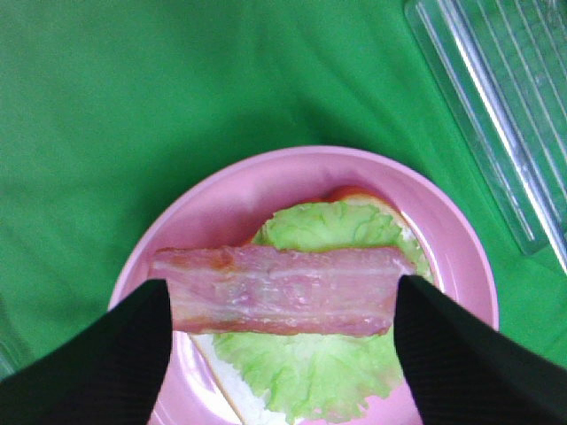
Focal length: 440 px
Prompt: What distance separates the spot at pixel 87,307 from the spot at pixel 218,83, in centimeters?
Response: 14 centimeters

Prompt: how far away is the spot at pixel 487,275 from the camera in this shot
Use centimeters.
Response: 24 centimeters

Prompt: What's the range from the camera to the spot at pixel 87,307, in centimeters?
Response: 24 centimeters

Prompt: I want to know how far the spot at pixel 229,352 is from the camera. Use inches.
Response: 9 inches

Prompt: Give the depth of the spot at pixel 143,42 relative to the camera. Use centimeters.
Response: 22 centimeters

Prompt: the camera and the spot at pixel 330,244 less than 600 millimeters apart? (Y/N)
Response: Y

